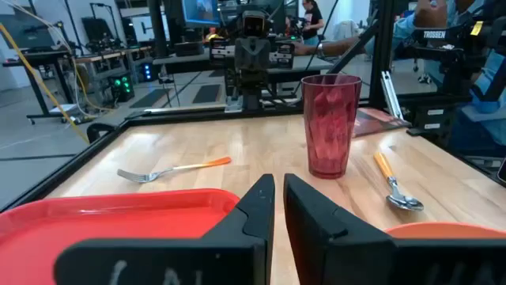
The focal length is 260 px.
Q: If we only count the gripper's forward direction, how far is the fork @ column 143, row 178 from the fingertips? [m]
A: 0.325m
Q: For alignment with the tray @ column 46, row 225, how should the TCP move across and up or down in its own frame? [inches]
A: 12.5in left; 7.2in down
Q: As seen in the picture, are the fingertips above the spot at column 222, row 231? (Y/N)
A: Y
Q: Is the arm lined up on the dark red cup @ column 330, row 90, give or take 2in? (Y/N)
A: N
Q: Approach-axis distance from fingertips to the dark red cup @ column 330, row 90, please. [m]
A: 0.276m
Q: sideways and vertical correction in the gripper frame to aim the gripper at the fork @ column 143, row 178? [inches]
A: 8.6in left; 6.5in down
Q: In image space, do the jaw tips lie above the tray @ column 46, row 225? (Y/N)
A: Y
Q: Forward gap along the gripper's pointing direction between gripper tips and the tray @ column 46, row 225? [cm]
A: 21.2cm
